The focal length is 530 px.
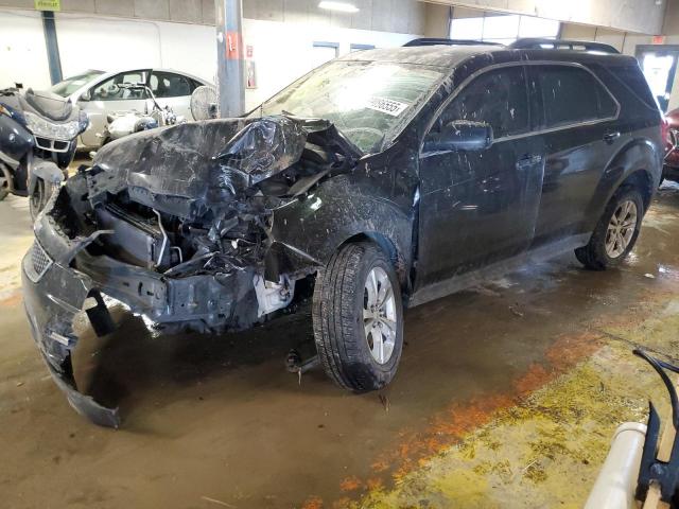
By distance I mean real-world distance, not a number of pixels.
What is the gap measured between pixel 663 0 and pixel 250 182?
1423 cm

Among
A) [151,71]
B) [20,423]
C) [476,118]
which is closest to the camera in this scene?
[20,423]

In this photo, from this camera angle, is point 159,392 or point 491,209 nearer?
point 159,392

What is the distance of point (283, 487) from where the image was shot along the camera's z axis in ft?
7.10

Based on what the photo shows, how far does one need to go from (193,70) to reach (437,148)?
1165cm

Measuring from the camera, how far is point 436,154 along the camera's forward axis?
2936 mm

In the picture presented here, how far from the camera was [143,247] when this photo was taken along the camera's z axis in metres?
2.55

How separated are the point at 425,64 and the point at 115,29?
34.7ft

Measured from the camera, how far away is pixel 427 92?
2988 mm

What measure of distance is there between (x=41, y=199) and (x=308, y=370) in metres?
3.10

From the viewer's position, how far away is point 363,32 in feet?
53.8

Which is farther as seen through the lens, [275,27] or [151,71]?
[275,27]

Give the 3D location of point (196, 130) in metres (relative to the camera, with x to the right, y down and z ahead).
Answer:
(-0.69, -0.60, 2.58)

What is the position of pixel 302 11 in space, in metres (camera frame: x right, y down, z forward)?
(-1.01, -6.74, 14.76)

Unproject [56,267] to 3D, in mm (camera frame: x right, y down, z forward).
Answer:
(-1250, 59, 2357)

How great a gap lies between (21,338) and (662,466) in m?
3.39

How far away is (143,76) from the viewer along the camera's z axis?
9.20 m

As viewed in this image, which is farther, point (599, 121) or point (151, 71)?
point (151, 71)

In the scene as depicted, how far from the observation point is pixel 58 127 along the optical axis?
19.2ft

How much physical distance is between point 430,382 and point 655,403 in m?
1.16

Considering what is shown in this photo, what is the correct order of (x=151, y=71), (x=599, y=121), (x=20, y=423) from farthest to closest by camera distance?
(x=151, y=71), (x=599, y=121), (x=20, y=423)

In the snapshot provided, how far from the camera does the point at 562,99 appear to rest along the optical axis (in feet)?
12.0

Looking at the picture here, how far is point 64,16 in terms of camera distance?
10.9 m
